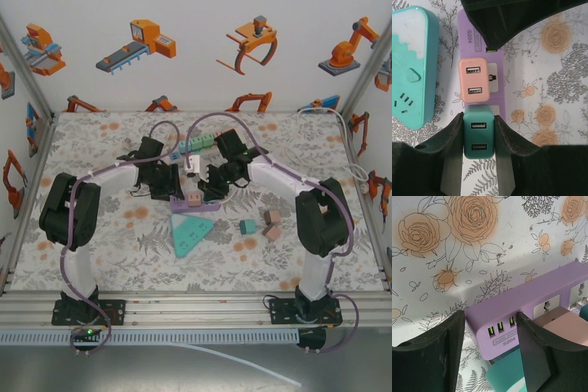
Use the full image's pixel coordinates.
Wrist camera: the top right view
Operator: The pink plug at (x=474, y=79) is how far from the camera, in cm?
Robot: 14.1
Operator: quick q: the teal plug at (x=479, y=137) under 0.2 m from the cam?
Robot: Yes.
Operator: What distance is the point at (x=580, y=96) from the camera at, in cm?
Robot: 23.0
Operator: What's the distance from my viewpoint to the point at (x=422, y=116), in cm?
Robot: 18.2
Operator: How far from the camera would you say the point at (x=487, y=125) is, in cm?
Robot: 12.8
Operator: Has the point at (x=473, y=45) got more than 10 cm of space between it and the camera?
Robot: Yes.
